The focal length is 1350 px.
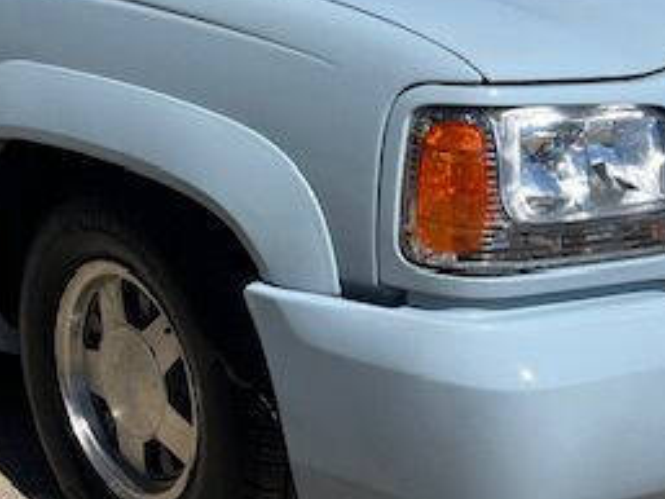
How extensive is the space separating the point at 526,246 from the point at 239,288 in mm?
558

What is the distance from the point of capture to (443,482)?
2.10 m

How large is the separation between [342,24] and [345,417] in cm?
63

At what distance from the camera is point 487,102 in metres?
2.02

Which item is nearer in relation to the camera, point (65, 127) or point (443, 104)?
point (443, 104)

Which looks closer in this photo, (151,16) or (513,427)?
(513,427)

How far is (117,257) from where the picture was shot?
102 inches

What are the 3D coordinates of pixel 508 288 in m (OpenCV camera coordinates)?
(0.26, 0.06, 2.05)

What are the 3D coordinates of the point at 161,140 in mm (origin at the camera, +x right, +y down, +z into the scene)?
(-300, -191, 2346)

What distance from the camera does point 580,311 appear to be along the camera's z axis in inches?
81.6

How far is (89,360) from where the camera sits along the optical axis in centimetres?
290

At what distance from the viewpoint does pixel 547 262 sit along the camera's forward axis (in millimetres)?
2071

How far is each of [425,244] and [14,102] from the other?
1014mm

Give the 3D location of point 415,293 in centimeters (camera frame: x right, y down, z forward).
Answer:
(13, 7, 208)

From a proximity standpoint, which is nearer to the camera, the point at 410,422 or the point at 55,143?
the point at 410,422

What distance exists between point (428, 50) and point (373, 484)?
70cm

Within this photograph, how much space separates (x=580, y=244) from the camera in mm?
2084

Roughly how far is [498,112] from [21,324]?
1349mm

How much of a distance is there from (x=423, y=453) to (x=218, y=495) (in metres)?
0.56

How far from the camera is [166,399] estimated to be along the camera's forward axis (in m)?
2.70

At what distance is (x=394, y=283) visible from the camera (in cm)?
208
